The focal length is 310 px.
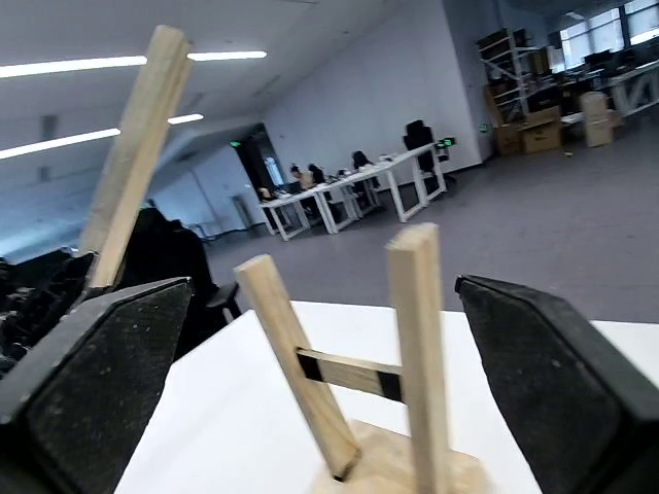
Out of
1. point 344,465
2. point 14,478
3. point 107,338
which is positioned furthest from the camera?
point 344,465

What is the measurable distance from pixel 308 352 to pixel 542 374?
193 millimetres

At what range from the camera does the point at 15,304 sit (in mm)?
214

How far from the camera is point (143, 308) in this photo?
0.076 metres

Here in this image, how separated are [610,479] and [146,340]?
9.2cm

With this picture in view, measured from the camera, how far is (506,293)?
75 millimetres

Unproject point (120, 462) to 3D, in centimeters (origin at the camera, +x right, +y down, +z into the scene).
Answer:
(-4.2, 4.1, 6.5)

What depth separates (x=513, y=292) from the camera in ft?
0.241

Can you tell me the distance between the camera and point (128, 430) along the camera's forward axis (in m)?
0.067

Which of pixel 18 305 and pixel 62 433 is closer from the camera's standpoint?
pixel 62 433

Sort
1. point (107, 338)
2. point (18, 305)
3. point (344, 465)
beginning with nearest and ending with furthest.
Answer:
point (107, 338)
point (18, 305)
point (344, 465)

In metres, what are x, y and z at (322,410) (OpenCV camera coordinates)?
(-0.003, 0.121, 0.266)

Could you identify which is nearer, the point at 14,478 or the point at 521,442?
the point at 14,478

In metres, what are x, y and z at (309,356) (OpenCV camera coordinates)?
(-0.012, 0.068, 0.236)

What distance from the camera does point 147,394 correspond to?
2.95 inches

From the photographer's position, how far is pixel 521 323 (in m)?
0.068

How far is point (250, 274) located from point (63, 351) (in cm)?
17.8

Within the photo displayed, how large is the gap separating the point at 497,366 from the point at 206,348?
0.765m

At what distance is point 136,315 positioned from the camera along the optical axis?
7.3cm

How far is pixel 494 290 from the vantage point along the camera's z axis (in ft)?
0.265

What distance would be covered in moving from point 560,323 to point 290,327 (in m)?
0.203

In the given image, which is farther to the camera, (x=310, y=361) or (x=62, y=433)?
(x=310, y=361)
